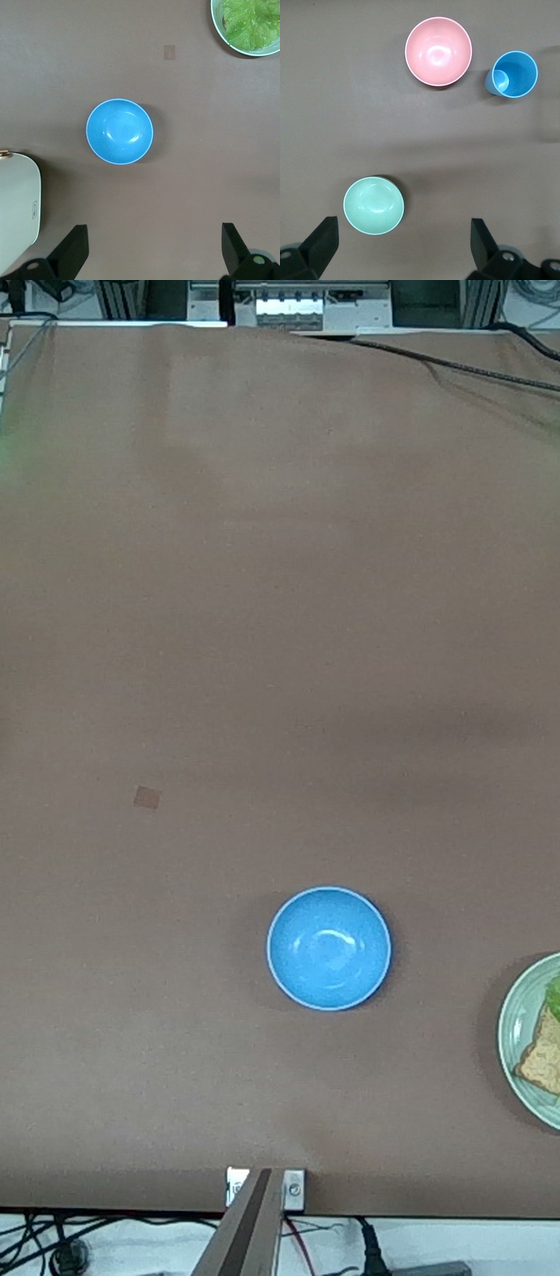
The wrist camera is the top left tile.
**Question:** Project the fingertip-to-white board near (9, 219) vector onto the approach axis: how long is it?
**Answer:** 9.7 in

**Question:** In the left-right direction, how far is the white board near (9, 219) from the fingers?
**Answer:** Left: 11.5 in

